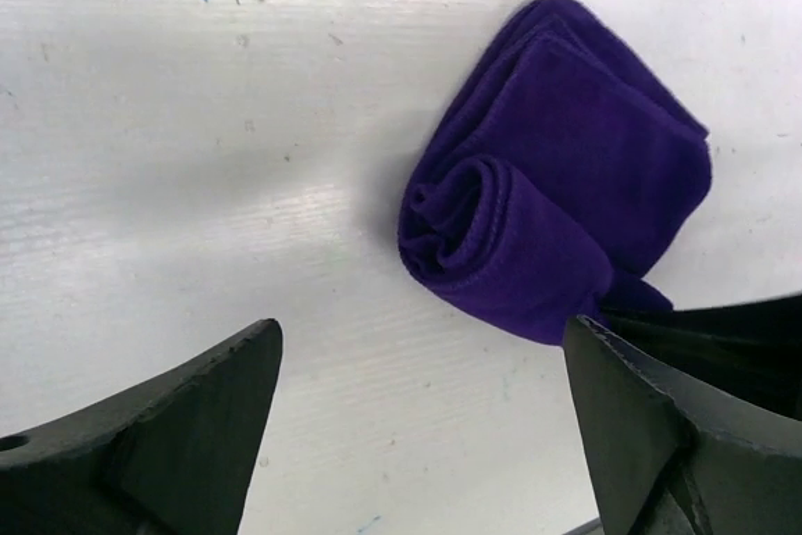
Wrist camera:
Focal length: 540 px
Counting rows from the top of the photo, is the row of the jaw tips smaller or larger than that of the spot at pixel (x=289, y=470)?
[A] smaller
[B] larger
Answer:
A
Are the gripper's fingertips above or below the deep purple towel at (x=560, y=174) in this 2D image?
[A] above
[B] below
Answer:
B
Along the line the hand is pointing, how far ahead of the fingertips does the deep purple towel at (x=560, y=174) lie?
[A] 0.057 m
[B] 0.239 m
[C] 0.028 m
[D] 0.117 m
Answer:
D
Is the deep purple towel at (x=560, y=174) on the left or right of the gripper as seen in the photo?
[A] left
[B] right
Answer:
B
